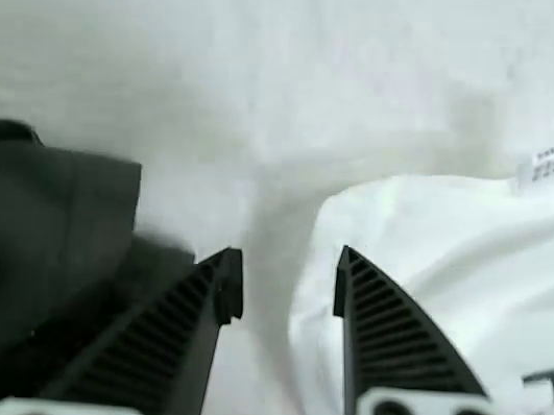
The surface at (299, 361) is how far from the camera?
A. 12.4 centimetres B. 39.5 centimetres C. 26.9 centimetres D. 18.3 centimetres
D

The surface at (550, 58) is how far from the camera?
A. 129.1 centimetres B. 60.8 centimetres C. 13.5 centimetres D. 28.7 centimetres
C

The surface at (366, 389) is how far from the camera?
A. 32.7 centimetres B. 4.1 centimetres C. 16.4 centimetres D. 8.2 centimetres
D

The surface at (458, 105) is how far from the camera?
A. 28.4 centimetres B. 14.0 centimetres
B

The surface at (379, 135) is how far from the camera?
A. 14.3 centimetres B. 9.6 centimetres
A

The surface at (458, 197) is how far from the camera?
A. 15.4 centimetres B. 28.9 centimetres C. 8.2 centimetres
A

